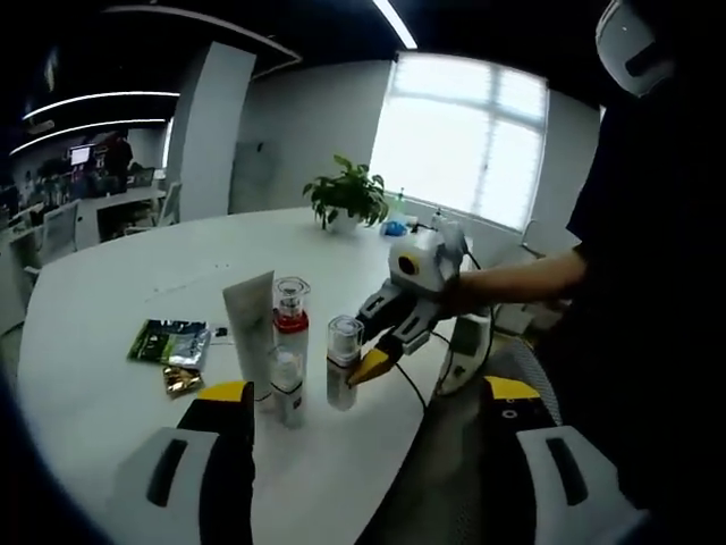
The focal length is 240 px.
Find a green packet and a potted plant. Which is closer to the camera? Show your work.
Green packet: pixel (177, 343), depth: about 29.7 cm
Potted plant: pixel (346, 199), depth: about 99.8 cm
Comparison: 29.7 < 99.8
Closer to the camera: green packet
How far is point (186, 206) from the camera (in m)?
2.155
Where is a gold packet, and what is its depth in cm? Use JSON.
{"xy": [183, 380], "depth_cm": 24.2}
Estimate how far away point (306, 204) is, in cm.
292.5
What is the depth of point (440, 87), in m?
1.942
